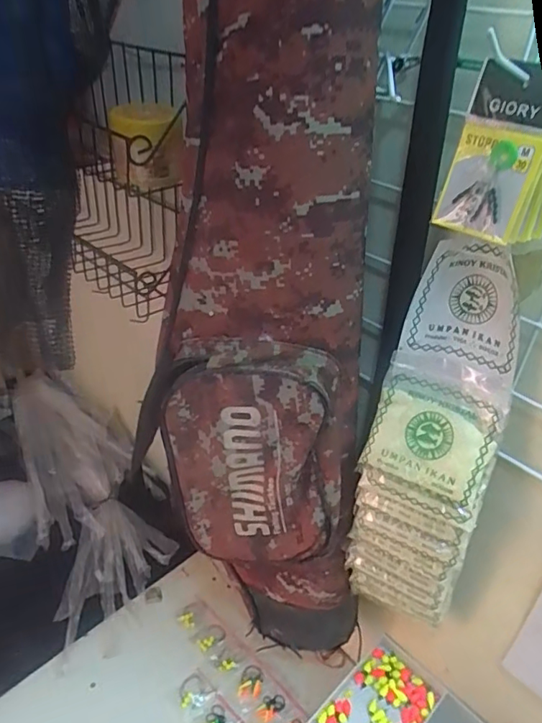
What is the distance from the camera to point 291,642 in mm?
617

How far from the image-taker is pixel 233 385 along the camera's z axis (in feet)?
1.389

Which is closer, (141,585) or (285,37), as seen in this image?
(285,37)

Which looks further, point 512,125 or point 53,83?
point 53,83

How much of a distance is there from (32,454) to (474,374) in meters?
0.788

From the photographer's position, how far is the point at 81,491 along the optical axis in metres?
0.864

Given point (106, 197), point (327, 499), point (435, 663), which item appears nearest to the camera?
point (327, 499)

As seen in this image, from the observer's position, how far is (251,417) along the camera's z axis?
434 millimetres

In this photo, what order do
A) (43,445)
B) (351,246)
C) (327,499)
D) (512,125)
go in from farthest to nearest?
(43,445), (327,499), (351,246), (512,125)

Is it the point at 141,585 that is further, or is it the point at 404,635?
the point at 141,585

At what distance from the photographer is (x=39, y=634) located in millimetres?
709

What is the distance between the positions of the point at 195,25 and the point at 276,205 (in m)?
0.134

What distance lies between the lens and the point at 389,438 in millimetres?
438

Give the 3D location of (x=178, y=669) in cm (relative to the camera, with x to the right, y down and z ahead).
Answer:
(-11.9, 39.6, 68.5)

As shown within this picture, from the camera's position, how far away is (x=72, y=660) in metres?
0.682

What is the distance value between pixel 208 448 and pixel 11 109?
0.416 meters

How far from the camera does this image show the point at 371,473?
453 millimetres

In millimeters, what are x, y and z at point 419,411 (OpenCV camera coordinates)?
(120, 41, 432)

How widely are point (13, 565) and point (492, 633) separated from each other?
25.64 inches

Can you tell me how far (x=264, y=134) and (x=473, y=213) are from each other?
0.481 feet

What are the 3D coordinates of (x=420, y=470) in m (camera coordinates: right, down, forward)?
(0.120, 0.087, 0.427)

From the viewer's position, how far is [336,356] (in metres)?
0.420

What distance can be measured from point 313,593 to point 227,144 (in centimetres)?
43.6
